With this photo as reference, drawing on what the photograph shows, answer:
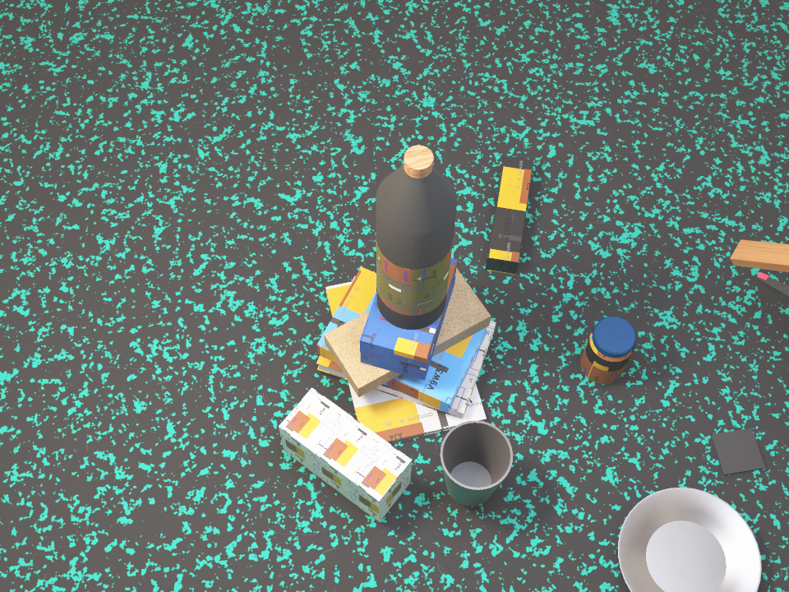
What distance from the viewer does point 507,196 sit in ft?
5.282

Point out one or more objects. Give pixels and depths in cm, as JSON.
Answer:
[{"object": "tile", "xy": [737, 451], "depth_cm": 146.3}]

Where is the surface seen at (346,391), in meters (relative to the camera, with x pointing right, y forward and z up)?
(-0.066, 1.502, -0.132)

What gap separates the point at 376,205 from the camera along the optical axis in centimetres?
117.4

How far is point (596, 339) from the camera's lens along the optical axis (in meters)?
1.432

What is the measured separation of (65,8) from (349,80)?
49.8cm

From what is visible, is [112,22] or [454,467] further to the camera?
[112,22]

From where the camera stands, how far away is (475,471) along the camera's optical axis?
4.748 ft

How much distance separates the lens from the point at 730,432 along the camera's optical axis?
1.475 metres

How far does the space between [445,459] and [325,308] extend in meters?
0.309

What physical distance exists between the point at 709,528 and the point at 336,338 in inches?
21.38

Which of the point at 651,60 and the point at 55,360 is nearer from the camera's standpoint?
the point at 55,360

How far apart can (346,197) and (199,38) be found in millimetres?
395

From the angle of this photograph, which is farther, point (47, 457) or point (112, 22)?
point (112, 22)

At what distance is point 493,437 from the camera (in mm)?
1377

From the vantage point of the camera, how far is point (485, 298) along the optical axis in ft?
5.156

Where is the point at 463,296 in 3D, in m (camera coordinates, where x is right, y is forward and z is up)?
(0.092, 1.464, -0.001)

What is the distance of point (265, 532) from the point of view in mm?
1410
